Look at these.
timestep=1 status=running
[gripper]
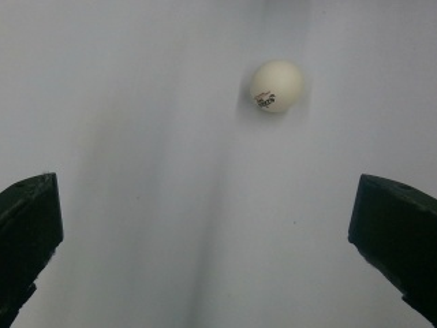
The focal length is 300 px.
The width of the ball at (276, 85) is 40 mm.
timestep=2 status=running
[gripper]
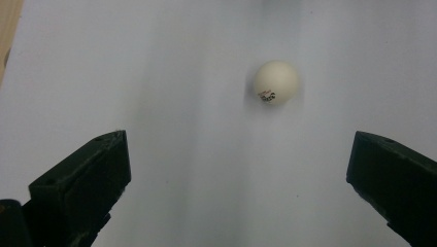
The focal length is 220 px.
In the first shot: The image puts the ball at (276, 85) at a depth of 216 mm.
